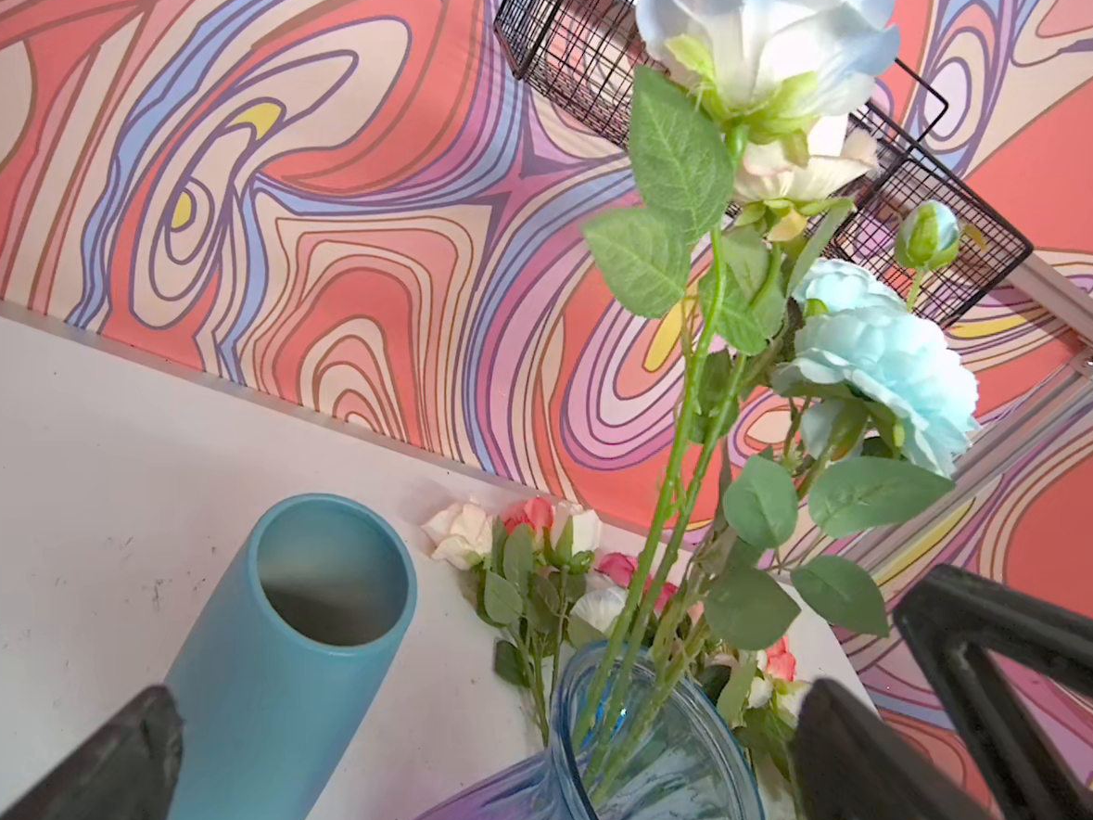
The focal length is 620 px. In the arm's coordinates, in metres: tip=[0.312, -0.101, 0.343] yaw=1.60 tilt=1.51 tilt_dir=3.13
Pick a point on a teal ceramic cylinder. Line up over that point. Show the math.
Teal ceramic cylinder: pixel (294, 640)
Spot straight below the gripper: below the picture
Gap right in the picture ~ -0.008 m
Gap up in the picture ~ 0.085 m
Picture right, in the arm's axes = (cos(yaw), sin(yaw)) = (cos(1.60), sin(1.60)) = (-0.029, 1.000)
Picture up, in the arm's axes = (-sin(yaw), cos(yaw)) = (-1.000, -0.029)
Move = gap right * picture right + gap up * picture up = -0.008 * (-0.029, 1.000) + 0.085 * (-1.000, -0.029) = (-0.085, -0.010) m
Target = tip + move = (0.312, -0.101) + (-0.085, -0.010) = (0.227, -0.111) m
Distance to move = sqrt((-0.085)**2 + (-0.010)**2) = 0.086 m
Lined up before moving (within 0.02 m)? 0.086 >= 0.02, so no
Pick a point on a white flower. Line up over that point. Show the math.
White flower: pixel (776, 10)
Spot straight below the gripper: below the picture
Gap right in the picture ~ 0.046 m
Gap up in the picture ~ 0.177 m
Picture right, in the arm's axes = (cos(yaw), sin(yaw)) = (cos(1.60), sin(1.60)) = (-0.029, 1.000)
Picture up, in the arm's axes = (-sin(yaw), cos(yaw)) = (-1.000, -0.029)
Move = gap right * picture right + gap up * picture up = 0.046 * (-0.029, 1.000) + 0.177 * (-1.000, -0.029) = (-0.178, 0.041) m
Target = tip + move = (0.312, -0.101) + (-0.178, 0.041) = (0.134, -0.060) m
Distance to move = sqrt((-0.178)**2 + 0.041**2) = 0.183 m
Lined up before moving (within 0.02 m)? 0.183 >= 0.02, so no
